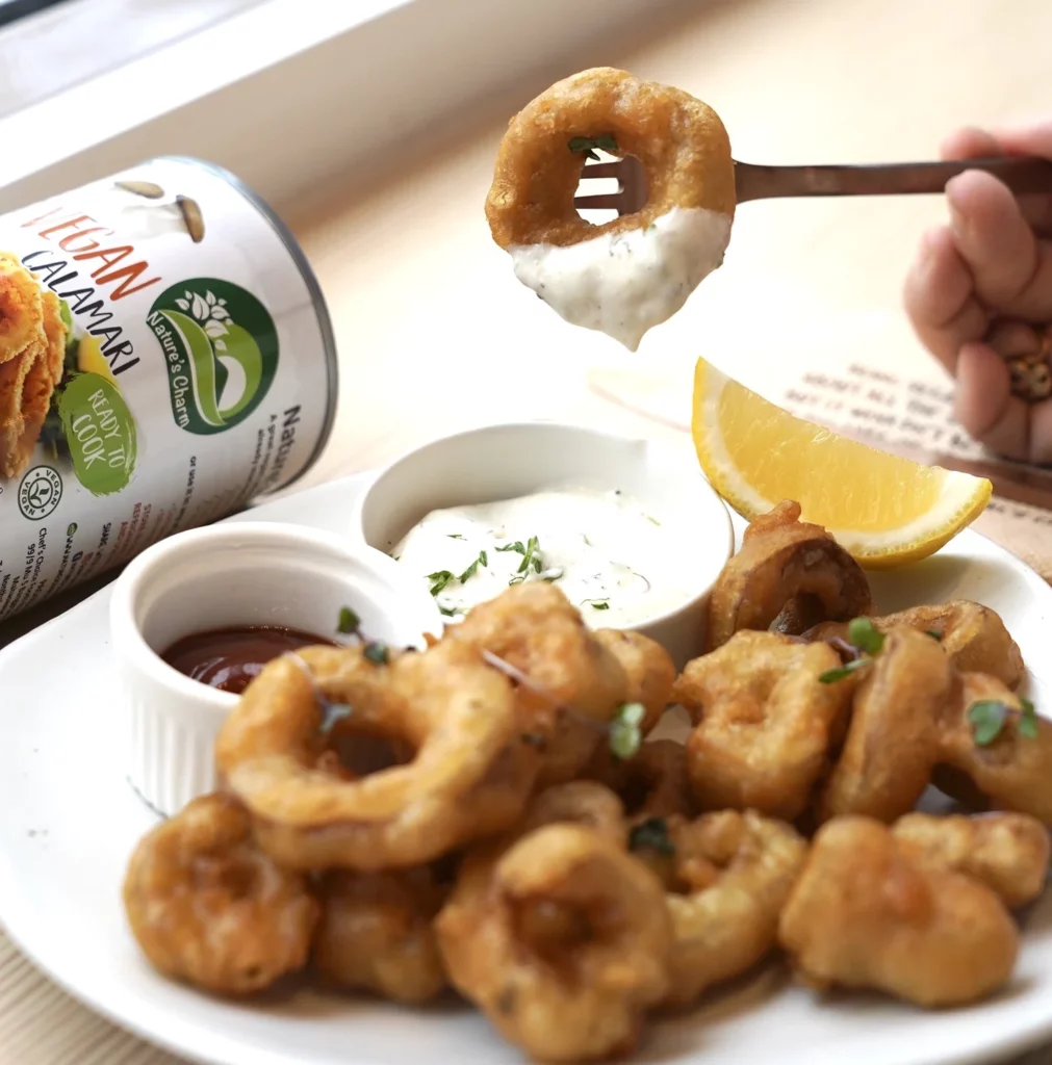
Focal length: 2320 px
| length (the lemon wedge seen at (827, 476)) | 69 mm |
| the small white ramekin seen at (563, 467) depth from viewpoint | 567 mm |
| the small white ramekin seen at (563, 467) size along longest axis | 83 mm |
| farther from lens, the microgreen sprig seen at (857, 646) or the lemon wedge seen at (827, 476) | The lemon wedge |
